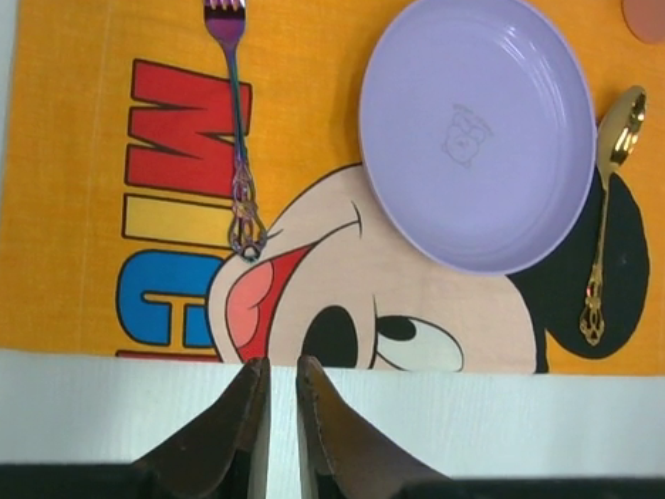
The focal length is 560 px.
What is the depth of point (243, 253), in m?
0.355
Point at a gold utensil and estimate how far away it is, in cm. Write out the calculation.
Location: (620, 127)
Edge pixels: (582, 331), (628, 89)
Apparent size = √((628 - 582)² + (331 - 89)²) = 246 px
Actual size ≈ 19.2 cm
Distance from the camera = focal length · actual size / apparent size = 560 · 19.2 / 246 = 43.7 cm
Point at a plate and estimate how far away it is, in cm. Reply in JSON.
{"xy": [478, 130], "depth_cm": 40.7}
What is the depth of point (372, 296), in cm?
38.5
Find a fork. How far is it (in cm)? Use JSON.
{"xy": [222, 27], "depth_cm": 34.5}
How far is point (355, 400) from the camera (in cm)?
38.6
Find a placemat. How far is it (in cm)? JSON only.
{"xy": [115, 265], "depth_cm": 33.0}
